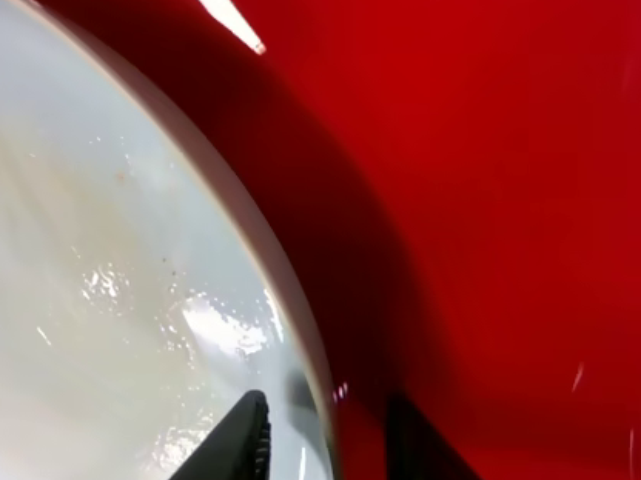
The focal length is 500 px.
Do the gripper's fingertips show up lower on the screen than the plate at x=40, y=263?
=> Yes
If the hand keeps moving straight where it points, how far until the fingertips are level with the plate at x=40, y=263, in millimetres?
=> Roughly 31 millimetres
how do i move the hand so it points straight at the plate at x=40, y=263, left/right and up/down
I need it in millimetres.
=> 67 millimetres left and 15 millimetres up
